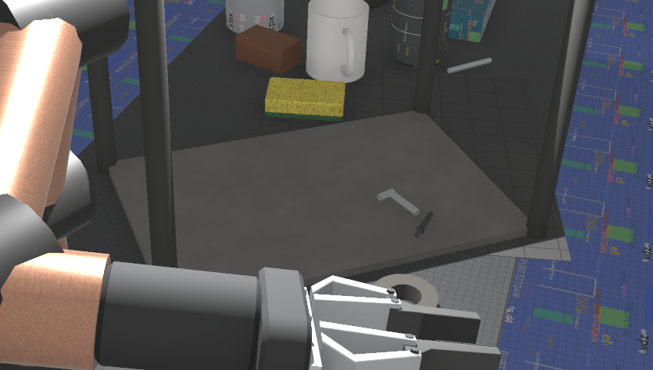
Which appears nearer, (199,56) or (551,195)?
(551,195)

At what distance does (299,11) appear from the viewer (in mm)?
1487

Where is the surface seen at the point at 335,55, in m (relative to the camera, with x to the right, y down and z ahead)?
(0.012, -0.170, 1.269)

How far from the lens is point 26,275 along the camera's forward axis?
1.532ft

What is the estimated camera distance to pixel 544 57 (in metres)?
1.390

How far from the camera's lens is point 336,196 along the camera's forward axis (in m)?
1.054

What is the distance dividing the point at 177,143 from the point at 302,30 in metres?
0.362

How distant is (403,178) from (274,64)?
0.309 m

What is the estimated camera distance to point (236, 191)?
1053mm

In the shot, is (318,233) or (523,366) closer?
(318,233)

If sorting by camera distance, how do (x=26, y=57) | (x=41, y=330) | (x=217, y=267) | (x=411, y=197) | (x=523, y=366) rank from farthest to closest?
(x=523, y=366), (x=411, y=197), (x=217, y=267), (x=26, y=57), (x=41, y=330)

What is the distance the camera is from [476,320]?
0.535m

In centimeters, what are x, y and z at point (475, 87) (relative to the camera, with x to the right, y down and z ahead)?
(20.0, -13.1, 130.1)

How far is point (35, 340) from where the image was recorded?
465mm

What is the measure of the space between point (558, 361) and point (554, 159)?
1102mm

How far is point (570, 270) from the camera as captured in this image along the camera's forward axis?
2.220 m

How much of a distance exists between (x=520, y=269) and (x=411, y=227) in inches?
49.66
